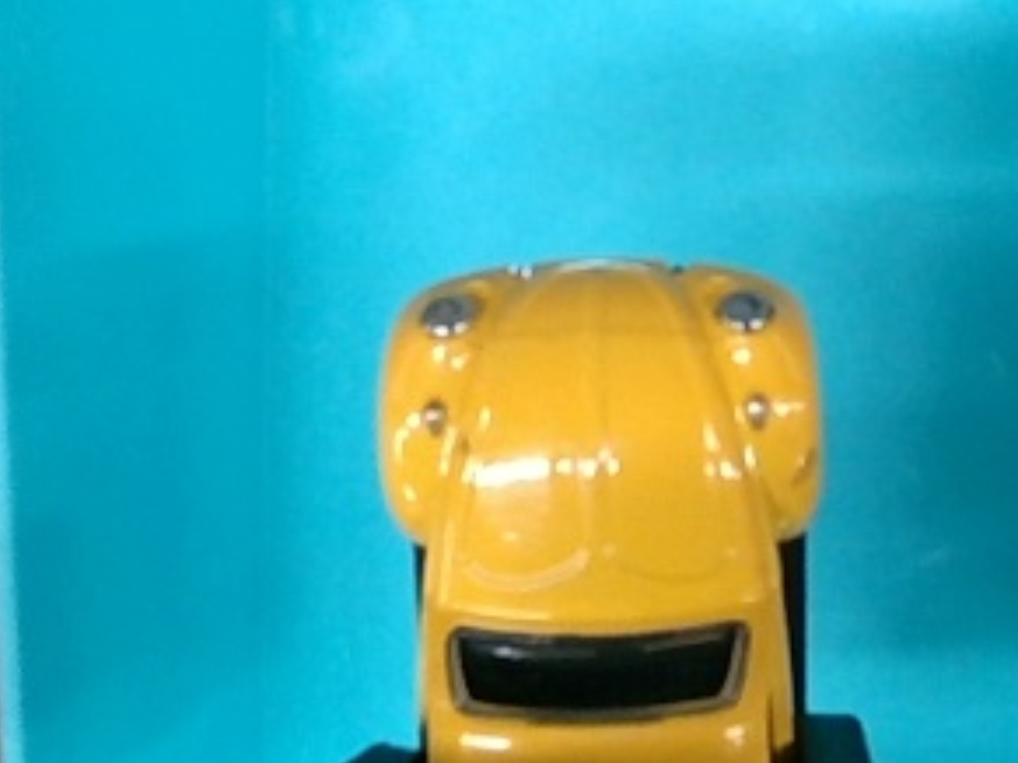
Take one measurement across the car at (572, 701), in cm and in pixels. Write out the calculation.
True size ≈ 3.8 cm
Edge pixels: (421, 701), (795, 701)
Size in the image = 795 − 421 = 374 px
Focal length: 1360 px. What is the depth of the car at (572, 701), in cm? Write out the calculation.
Depth = focal length × true size / size in the image = 1360 × 3.8 / 374 = 13.8 cm
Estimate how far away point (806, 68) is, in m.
0.308
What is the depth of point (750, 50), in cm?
30.8
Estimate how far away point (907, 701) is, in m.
0.343
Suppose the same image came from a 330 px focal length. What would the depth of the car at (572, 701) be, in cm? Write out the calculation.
Depth = focal length × true size / size in the image = 330 × 3.8 / 374 = 3.4 cm
